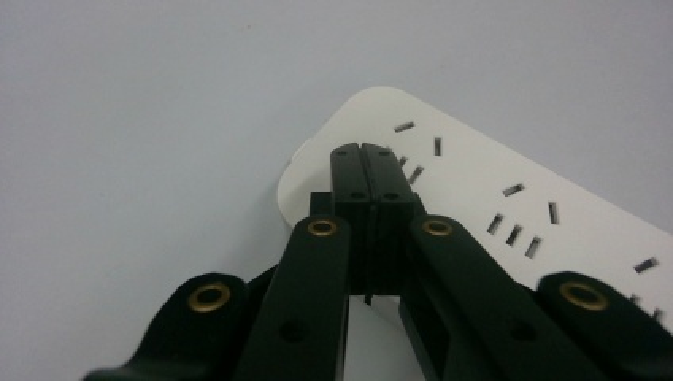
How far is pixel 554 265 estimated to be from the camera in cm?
10.2

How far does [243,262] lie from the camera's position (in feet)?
0.44

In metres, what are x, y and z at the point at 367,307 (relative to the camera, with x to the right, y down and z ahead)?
(0.011, 0.043, 0.126)

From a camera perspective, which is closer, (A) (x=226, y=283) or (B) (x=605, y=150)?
(A) (x=226, y=283)

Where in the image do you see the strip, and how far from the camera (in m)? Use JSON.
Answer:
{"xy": [476, 197], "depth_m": 0.112}

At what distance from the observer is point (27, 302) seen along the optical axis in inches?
5.17

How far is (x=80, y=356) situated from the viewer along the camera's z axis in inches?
4.84

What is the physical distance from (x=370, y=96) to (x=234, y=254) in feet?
0.27

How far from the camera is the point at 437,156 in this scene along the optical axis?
11.8 centimetres

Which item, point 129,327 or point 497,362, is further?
point 129,327

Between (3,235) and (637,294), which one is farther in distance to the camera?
(3,235)

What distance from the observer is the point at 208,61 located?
180 millimetres

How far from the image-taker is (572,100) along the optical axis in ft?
0.54

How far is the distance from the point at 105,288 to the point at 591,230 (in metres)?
0.17

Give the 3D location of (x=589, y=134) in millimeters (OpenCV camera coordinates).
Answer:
(116, -26, 156)

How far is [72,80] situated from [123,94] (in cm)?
3.1

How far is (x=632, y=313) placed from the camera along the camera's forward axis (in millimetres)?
56

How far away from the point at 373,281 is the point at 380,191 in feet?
0.08
